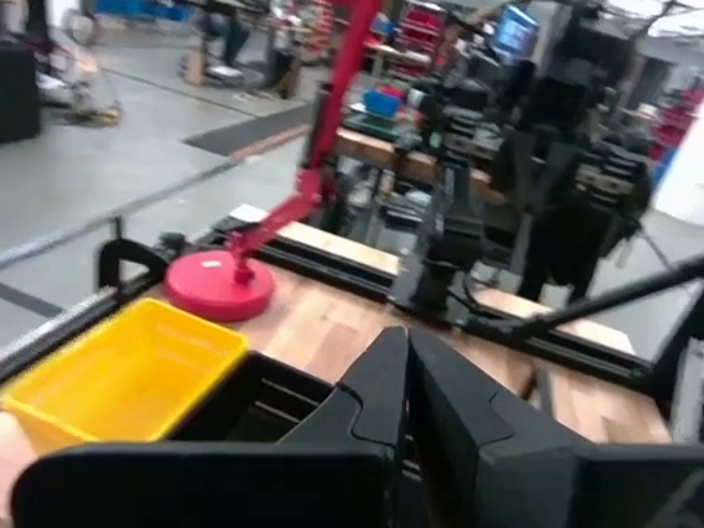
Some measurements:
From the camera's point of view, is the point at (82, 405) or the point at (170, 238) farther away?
point at (170, 238)

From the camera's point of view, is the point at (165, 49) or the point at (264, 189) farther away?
point at (165, 49)

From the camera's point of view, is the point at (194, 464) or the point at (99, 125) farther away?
point at (99, 125)

